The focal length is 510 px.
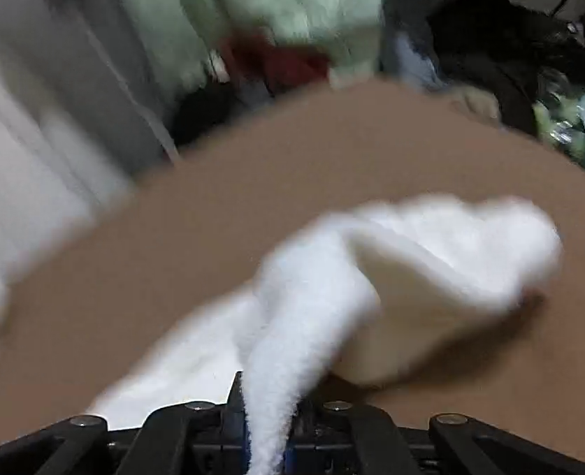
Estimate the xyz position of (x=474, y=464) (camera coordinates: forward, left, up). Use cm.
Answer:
(7.4, -2.9, -3.5)

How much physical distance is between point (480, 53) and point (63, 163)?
0.844 metres

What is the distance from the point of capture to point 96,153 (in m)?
0.905

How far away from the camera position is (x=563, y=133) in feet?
2.907

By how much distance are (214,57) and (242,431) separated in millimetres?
893

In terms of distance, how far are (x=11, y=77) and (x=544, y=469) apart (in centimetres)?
97.6

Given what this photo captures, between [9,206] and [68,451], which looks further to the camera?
[9,206]

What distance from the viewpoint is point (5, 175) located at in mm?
785

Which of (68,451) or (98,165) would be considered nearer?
(68,451)

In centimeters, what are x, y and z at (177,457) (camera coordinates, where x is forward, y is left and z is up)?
(7.7, 1.8, -3.5)

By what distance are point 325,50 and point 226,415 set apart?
0.841 meters

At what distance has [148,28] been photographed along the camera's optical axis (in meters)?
0.826

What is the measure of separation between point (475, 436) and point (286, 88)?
0.828 meters

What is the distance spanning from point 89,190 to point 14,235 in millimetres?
153

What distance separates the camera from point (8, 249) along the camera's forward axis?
0.792 meters

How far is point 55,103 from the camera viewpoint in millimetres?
878

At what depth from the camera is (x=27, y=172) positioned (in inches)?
31.36

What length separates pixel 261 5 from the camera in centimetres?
81.5

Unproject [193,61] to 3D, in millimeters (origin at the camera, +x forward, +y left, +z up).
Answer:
(881, 171, 315)

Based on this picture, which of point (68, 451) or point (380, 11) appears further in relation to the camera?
point (380, 11)

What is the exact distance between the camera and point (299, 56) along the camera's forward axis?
877 mm
